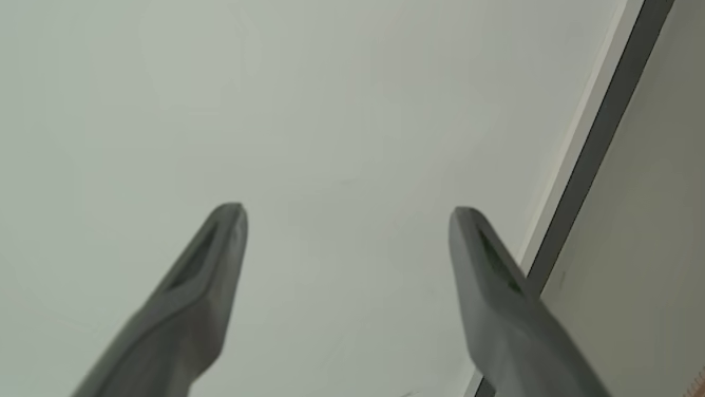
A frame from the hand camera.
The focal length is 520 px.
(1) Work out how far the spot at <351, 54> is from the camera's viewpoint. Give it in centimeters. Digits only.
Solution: 60.7
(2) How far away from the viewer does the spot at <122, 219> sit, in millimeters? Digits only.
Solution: 710
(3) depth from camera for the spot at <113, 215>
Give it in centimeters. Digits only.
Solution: 70.5
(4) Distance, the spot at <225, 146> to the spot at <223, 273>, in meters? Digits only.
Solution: 0.590
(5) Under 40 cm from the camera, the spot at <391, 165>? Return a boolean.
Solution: False
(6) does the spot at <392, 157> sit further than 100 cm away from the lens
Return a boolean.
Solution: False
